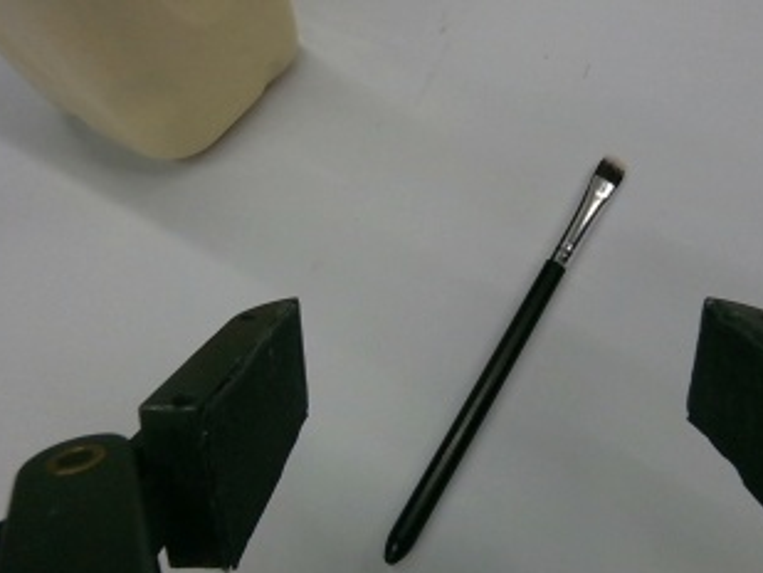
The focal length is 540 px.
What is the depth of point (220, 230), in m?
0.187
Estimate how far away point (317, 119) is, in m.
0.208
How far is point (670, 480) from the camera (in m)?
0.154
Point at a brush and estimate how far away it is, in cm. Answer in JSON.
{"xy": [497, 364], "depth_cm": 16.6}
